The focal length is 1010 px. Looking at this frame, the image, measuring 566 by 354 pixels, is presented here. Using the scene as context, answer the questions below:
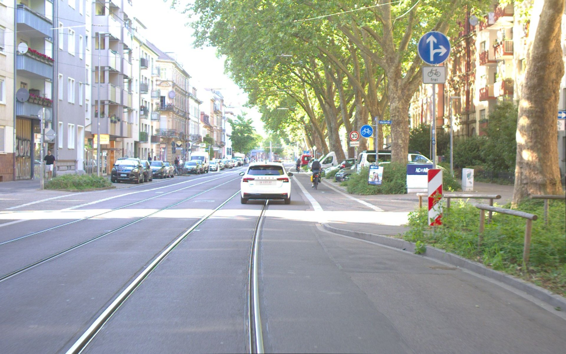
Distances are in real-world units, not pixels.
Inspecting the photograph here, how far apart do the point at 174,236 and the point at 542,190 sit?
8.61 meters

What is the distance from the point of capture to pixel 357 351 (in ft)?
27.2

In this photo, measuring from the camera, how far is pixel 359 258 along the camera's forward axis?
16143 millimetres

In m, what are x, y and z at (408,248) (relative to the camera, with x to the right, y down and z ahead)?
(2.30, 1.36, 18.29)

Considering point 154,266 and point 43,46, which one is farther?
point 43,46

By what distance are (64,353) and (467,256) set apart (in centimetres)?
915

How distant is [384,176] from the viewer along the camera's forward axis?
46858 millimetres

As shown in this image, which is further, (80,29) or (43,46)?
(80,29)

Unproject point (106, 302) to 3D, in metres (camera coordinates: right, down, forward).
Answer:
(-1.87, 1.37, 10.81)

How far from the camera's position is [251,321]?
9.61 m

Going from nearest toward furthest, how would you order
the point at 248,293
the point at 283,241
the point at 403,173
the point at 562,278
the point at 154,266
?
1. the point at 248,293
2. the point at 562,278
3. the point at 154,266
4. the point at 283,241
5. the point at 403,173

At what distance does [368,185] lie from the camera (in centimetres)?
4714

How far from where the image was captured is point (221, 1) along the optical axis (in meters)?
46.9

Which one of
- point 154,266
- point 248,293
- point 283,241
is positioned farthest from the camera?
point 283,241

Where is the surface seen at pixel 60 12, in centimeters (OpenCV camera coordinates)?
(-1497, -1088, 6866)

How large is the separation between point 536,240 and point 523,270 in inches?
20.0

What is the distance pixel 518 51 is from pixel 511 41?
2.90ft

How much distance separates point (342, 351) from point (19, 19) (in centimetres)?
5336

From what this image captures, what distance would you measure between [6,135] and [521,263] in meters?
45.4

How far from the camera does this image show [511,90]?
71.6 meters

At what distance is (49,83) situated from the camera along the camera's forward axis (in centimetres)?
6658

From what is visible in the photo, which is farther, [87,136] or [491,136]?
[87,136]

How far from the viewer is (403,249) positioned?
60.5 ft
